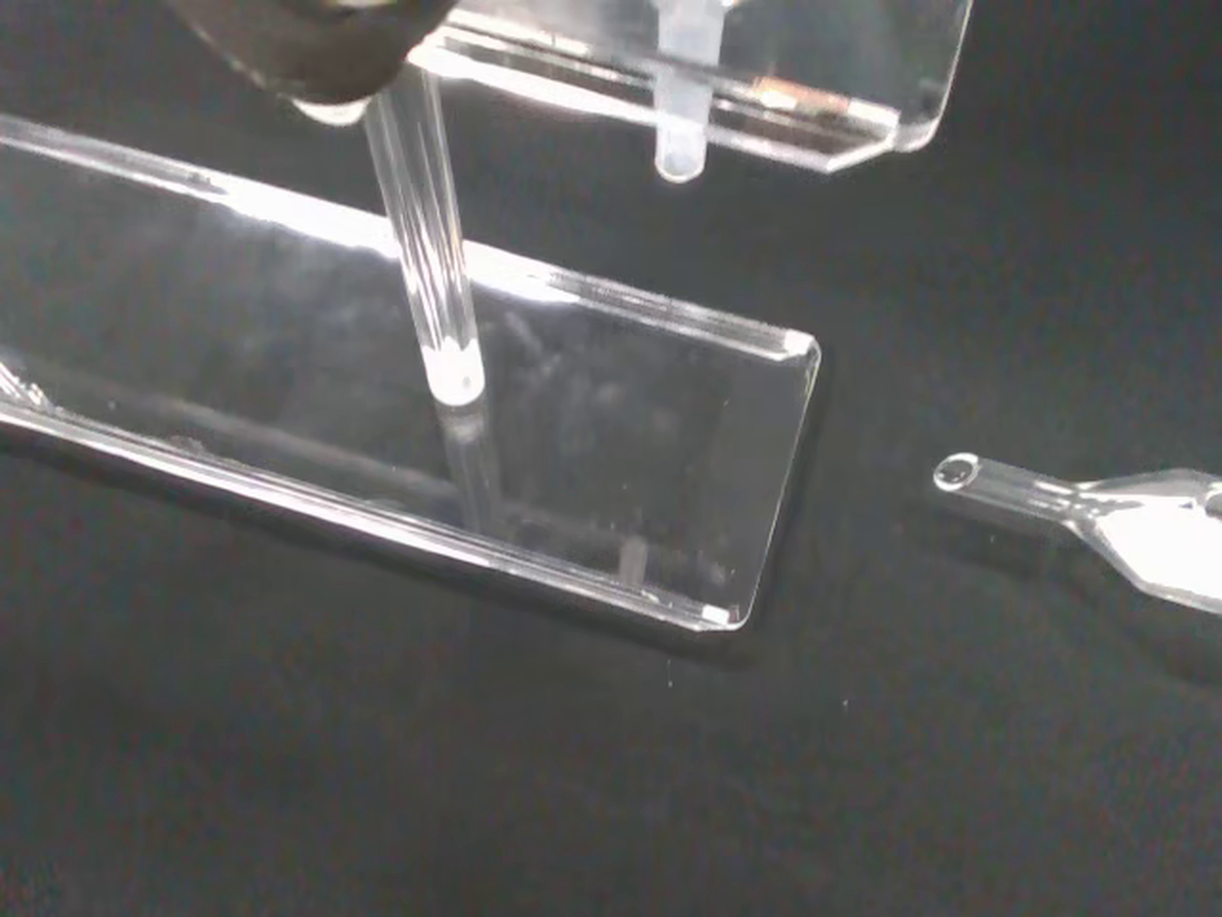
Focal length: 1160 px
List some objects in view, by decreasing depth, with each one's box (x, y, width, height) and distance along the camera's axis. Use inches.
clear plastic tray: [0, 117, 819, 513], 13.1 in
clear plastic tray: [412, 0, 558, 174], 6.2 in

